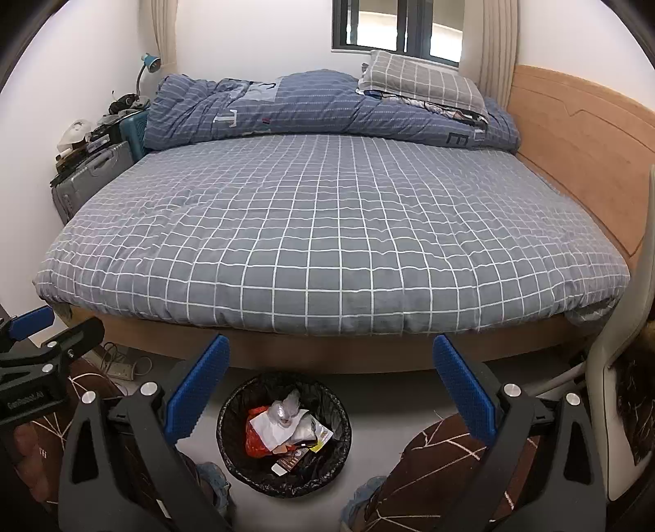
[request] How far does the camera sit from pixel column 176, row 226?
[reply] 45.0 centimeters.
[request] Where along the depth axis is pixel column 313, row 325, counting from the camera?
[reply] 35.8 centimeters.
[request] Give me the range from the camera to pixel column 506, row 301.
[reply] 36.2 centimeters.
[request] dist pixel column 313, row 325 to pixel column 371, row 478?
[reply] 54.2 centimeters.
[request] Distance of pixel column 452, row 234 relative to pixel column 452, row 76?
[reply] 116.4 centimeters.
[request] What is the distance between the camera and pixel column 452, row 76?
[reply] 97.2 centimeters.
[request] Estimate, in the real 3D scene, the distance from pixel column 311, row 417 to pixel column 176, row 226.
[reply] 53.9 centimeters.
